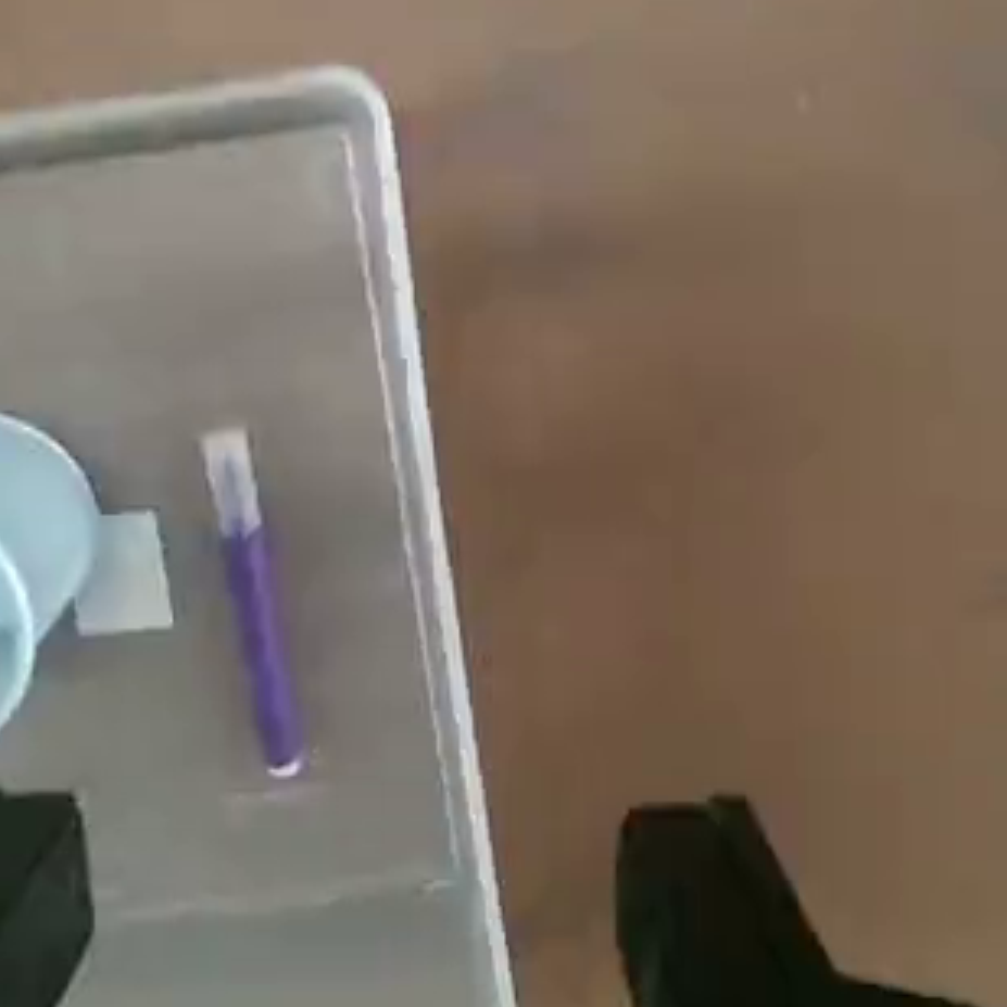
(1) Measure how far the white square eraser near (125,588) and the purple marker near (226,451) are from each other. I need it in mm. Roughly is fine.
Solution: 65 millimetres
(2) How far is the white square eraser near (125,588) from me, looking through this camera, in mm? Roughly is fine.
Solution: 465 millimetres
